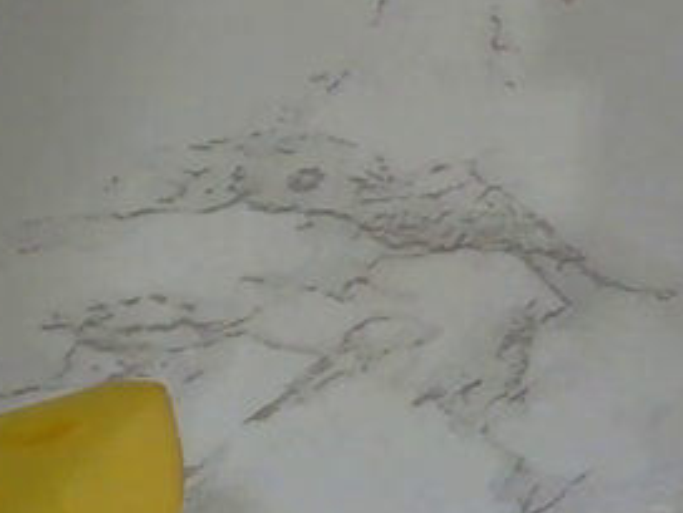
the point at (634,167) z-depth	17.6 cm.
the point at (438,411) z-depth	17.8 cm.
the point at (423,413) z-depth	17.8 cm.
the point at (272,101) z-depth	16.5 cm.
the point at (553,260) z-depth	17.7 cm.
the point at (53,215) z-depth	16.3 cm.
